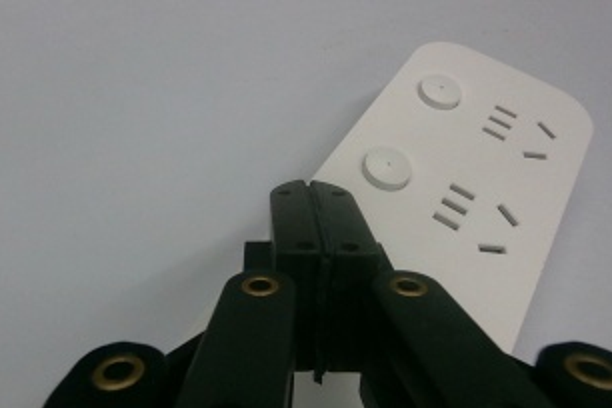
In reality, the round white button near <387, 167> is 14 mm wide.
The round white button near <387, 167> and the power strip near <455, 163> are 24 mm apart.
